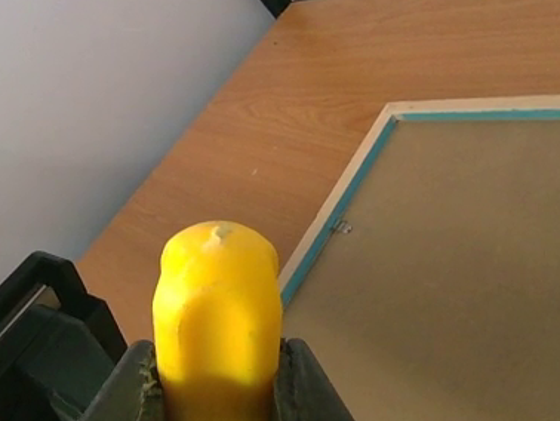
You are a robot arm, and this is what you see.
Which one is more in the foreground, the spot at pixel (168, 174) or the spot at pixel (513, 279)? spot at pixel (513, 279)
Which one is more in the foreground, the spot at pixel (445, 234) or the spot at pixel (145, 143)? spot at pixel (445, 234)
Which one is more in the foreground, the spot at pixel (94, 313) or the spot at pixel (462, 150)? spot at pixel (94, 313)
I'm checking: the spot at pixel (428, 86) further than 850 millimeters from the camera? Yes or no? No.
